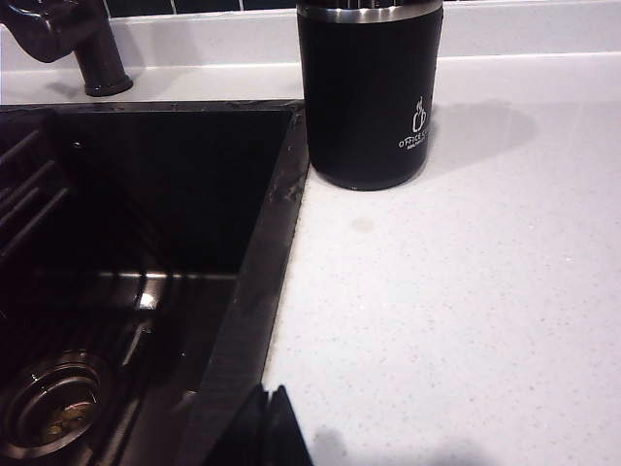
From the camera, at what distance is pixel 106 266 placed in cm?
52.7

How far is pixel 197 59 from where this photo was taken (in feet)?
1.682

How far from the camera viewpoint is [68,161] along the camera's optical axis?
44.2 centimetres

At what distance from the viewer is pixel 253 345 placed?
19.5 centimetres

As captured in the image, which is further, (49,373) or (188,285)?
(188,285)

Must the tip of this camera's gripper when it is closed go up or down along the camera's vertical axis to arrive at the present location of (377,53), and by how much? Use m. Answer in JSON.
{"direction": "up", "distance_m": 0.129}

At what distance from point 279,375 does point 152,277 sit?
1.252 feet

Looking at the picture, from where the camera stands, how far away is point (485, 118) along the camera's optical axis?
364 mm

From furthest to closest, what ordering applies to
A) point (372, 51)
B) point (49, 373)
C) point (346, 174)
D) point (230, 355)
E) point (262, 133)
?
1. point (49, 373)
2. point (262, 133)
3. point (346, 174)
4. point (372, 51)
5. point (230, 355)

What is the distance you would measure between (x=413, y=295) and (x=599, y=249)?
4.14 inches

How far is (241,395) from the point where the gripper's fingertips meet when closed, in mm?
87

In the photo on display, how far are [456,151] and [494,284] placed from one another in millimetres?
136

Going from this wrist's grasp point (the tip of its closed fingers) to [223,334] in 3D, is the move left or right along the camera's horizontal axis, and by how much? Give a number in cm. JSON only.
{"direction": "left", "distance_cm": 3.3}

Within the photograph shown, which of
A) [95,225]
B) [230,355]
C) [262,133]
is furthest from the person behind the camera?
[95,225]

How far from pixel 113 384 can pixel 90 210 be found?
185 millimetres

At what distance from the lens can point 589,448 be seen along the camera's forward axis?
15.7cm

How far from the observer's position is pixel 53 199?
44.0cm

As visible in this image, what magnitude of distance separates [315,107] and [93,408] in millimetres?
344

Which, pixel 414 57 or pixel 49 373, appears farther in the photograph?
pixel 49 373

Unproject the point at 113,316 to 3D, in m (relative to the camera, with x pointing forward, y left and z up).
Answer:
(0.489, 0.224, -0.093)

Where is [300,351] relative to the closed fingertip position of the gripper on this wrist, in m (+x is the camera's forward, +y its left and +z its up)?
(0.101, -0.002, -0.016)

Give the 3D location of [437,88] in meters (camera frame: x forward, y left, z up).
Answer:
(0.422, -0.115, 0.136)

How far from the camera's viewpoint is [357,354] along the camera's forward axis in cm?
19.4

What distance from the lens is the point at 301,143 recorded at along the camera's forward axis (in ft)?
1.131

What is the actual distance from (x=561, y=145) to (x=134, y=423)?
1.359ft

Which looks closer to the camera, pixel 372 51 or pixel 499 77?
pixel 372 51

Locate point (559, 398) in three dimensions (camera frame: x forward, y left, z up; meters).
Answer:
(0.172, -0.095, -0.065)
